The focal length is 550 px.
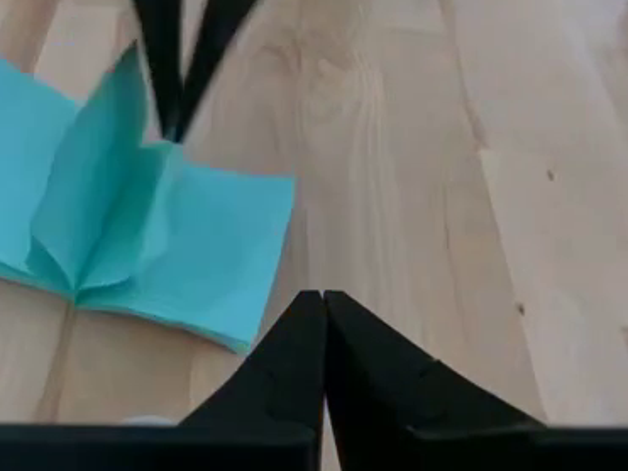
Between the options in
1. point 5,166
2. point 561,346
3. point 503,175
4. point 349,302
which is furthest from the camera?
point 503,175

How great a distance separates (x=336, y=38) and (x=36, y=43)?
169 millimetres

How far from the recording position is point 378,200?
266 mm

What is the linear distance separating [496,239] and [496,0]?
193 mm

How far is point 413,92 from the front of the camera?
31.1cm

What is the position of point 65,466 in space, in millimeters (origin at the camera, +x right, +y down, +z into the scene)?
(-16, 15, 35)

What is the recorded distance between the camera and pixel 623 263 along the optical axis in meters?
0.275

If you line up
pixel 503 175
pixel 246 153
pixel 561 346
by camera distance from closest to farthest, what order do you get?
1. pixel 561 346
2. pixel 246 153
3. pixel 503 175

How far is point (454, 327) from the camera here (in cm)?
23.9

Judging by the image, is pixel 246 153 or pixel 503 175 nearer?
pixel 246 153

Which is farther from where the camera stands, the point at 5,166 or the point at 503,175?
the point at 503,175

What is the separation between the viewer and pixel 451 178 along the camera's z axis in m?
0.283

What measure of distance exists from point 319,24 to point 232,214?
0.151m

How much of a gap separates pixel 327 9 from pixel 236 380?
1.023 ft

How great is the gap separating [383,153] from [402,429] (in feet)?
0.758

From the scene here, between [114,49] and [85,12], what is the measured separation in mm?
35

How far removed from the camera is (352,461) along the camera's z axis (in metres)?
0.083

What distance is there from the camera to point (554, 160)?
0.992ft

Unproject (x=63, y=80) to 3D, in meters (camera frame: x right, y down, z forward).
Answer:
(-0.129, -0.080, 0.269)

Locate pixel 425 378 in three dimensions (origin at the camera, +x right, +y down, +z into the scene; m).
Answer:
(0.014, 0.018, 0.071)

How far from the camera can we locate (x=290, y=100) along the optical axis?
0.290 metres

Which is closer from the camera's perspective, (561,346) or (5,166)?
(5,166)

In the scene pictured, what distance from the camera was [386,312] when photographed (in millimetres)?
237
